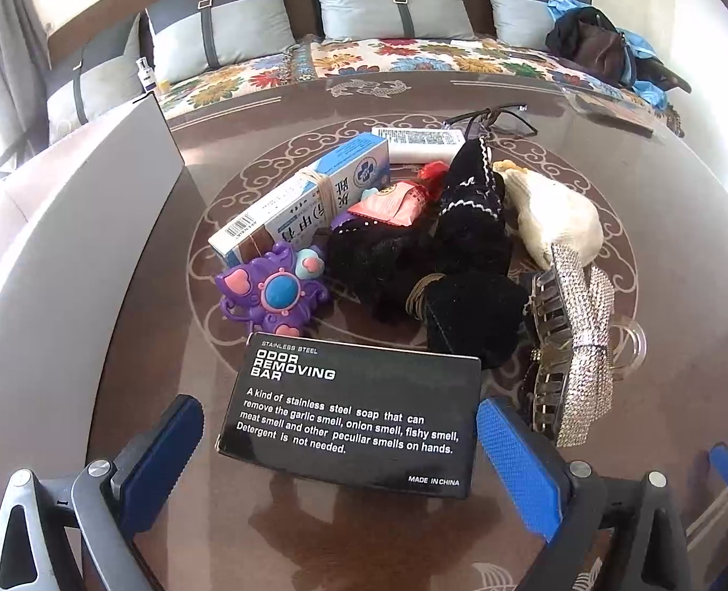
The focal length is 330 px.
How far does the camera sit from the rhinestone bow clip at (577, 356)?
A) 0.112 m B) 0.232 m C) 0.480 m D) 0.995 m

A)

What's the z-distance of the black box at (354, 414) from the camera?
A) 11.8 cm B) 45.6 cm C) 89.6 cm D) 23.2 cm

A)

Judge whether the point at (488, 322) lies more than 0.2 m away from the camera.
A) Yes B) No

B)

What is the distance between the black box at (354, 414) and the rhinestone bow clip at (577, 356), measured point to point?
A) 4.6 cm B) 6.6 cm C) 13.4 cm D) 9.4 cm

D)

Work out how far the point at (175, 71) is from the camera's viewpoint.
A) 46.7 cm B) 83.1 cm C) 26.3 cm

B)

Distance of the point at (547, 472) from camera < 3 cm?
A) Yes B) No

B)

